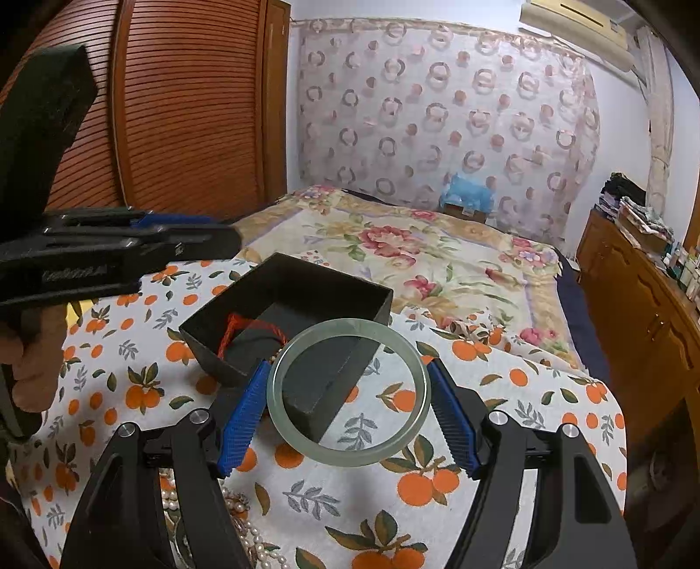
Operator: Find a black box and give the pixel.
Robot: (288, 324)
